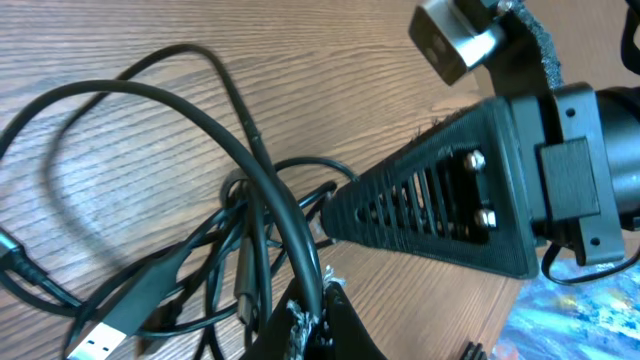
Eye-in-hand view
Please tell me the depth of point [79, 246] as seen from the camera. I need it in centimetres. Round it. About 22 centimetres.
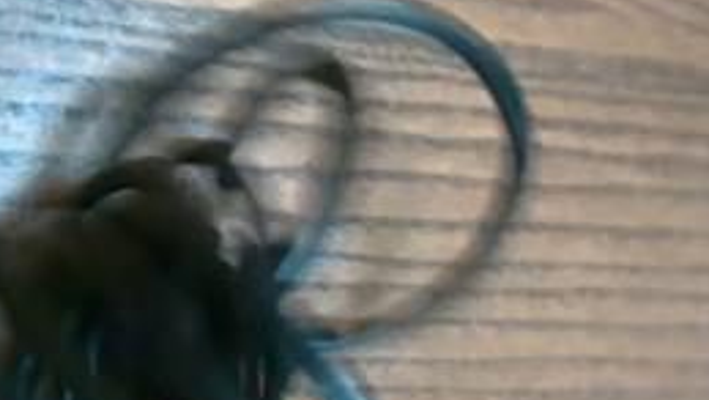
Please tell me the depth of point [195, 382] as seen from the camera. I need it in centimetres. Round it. About 9 centimetres.
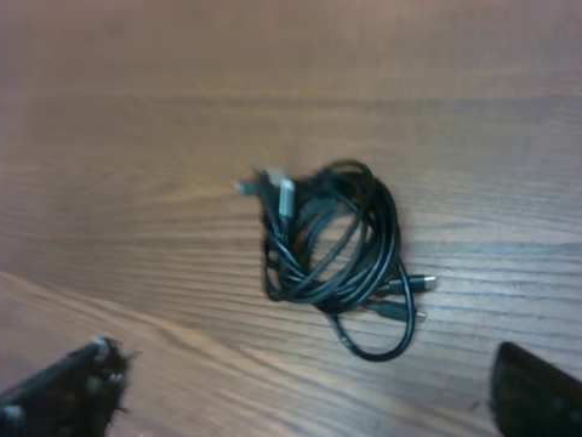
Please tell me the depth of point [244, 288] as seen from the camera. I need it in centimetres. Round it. About 31 centimetres.
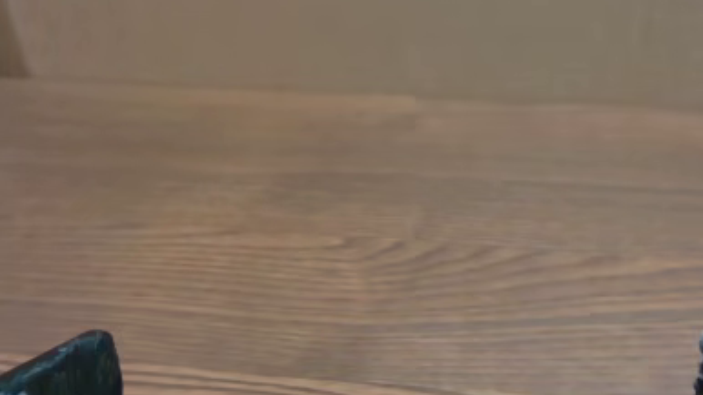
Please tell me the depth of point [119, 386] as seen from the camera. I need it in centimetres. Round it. About 10 centimetres.
